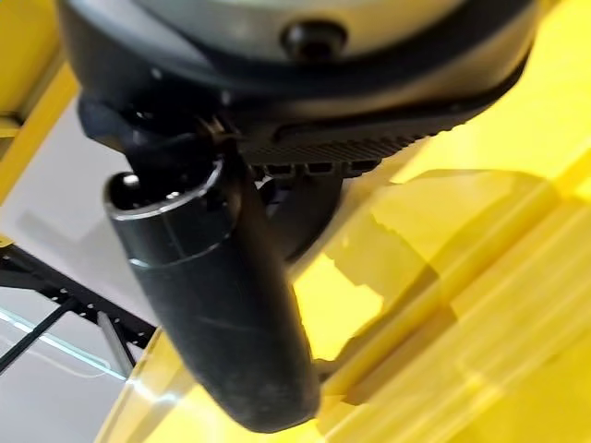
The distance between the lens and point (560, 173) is 9.8 centimeters.
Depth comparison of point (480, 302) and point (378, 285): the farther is point (378, 285).
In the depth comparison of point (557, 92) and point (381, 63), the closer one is point (381, 63).
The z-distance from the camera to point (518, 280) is 9.5 centimeters.
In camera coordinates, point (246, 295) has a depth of 6.4 centimeters.
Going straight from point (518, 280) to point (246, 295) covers 9.4 centimeters.
